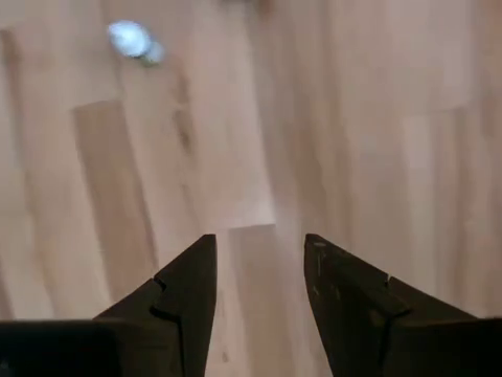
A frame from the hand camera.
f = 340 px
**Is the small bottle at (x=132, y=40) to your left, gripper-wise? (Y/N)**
Y

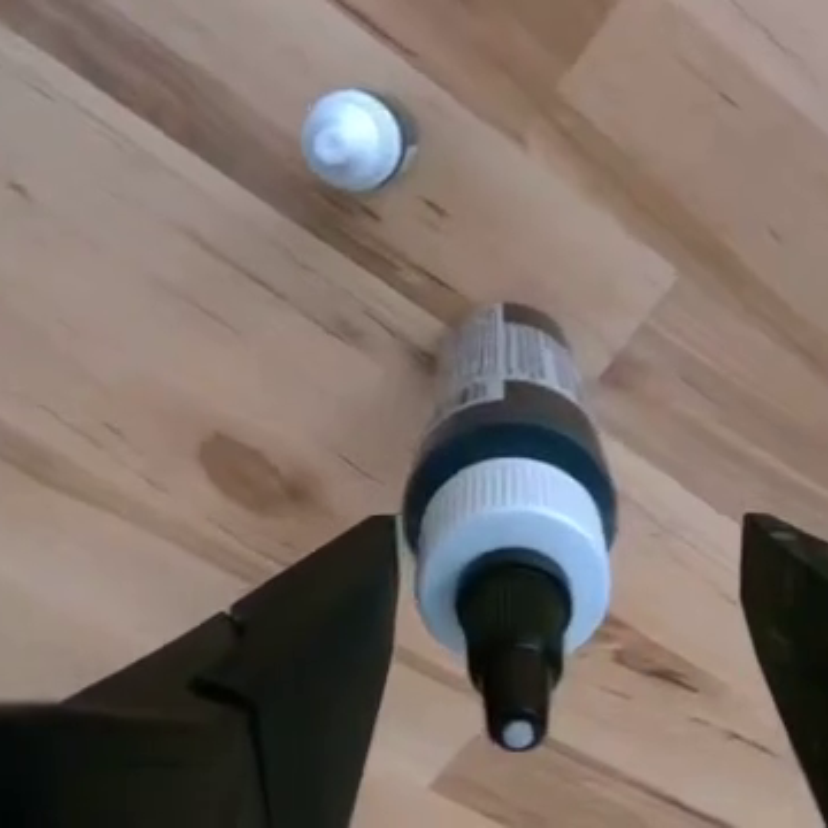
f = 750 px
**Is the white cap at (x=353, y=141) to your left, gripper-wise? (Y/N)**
Y

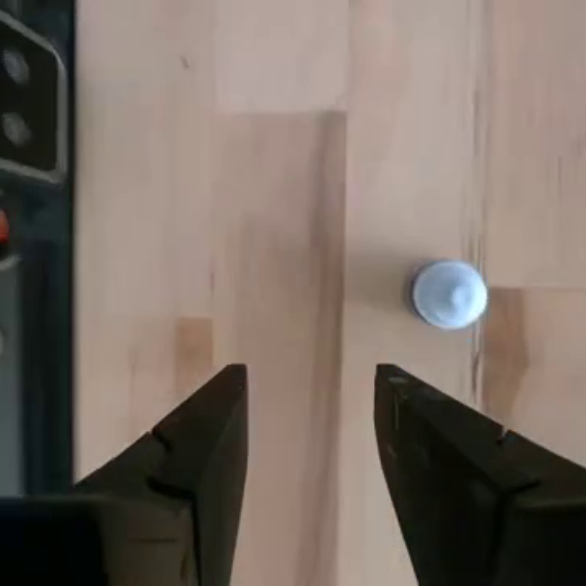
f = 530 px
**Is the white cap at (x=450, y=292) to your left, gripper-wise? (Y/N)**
N

